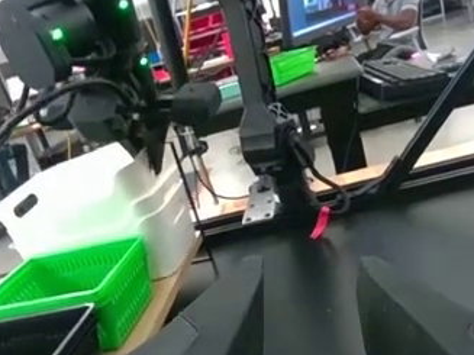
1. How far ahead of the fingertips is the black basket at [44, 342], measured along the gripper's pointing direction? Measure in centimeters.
23.4 centimeters
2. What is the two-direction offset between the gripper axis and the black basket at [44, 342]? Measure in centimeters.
Left 20.4 centimeters, then down 20.0 centimeters
